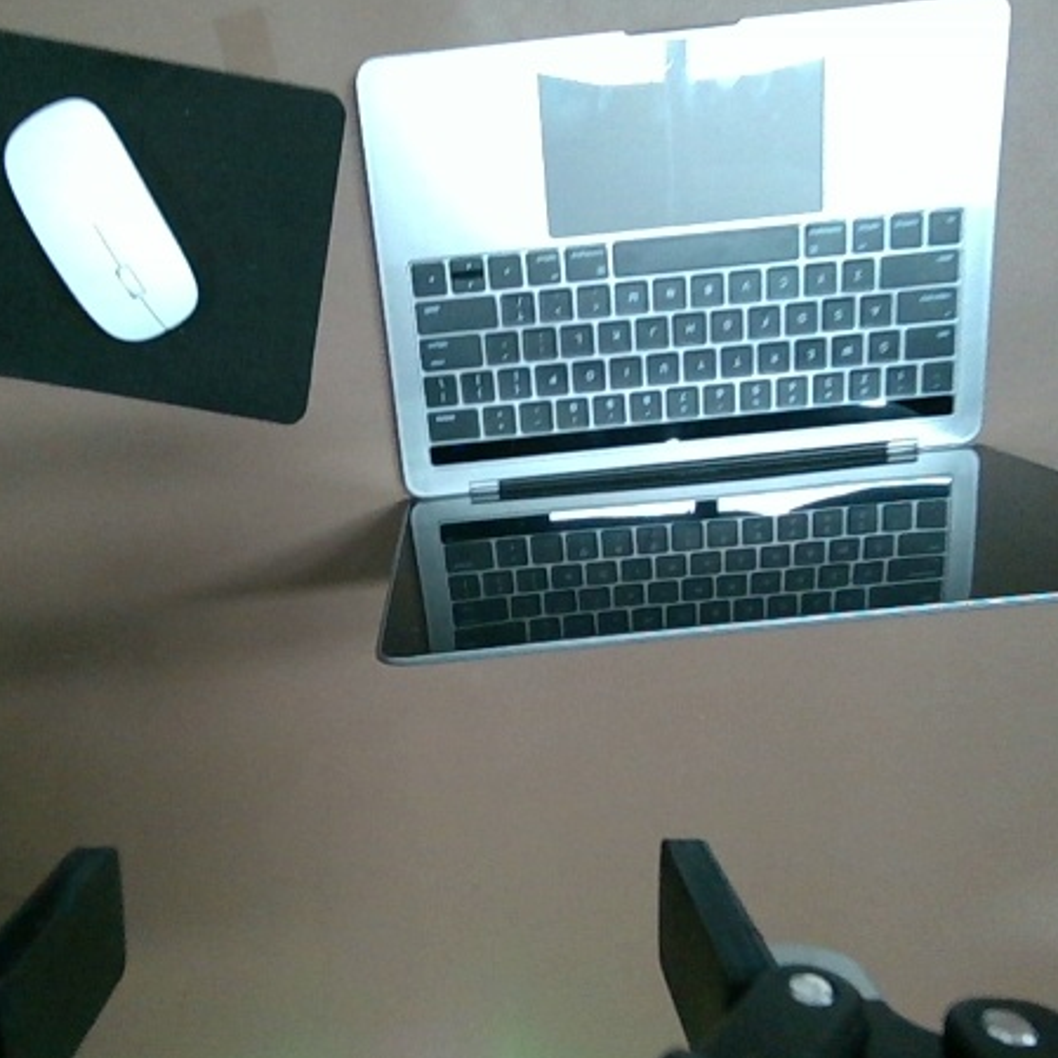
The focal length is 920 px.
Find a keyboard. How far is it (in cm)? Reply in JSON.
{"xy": [757, 321], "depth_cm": 45.6}
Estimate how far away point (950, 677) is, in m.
0.52
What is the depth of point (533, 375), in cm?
46.4
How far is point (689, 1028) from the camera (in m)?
0.13
